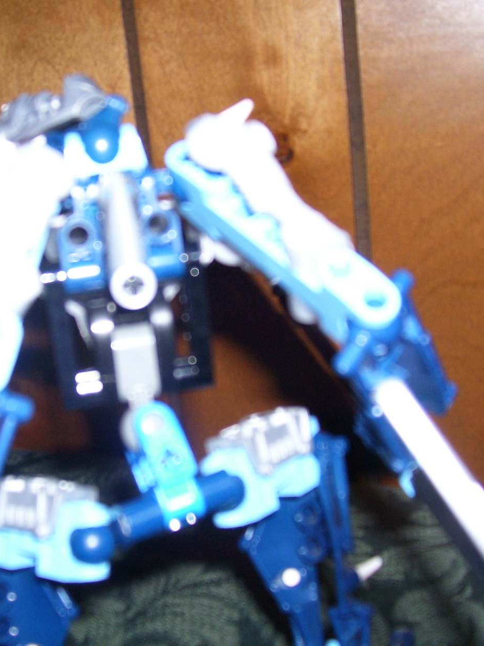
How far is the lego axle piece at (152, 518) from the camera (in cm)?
17.7
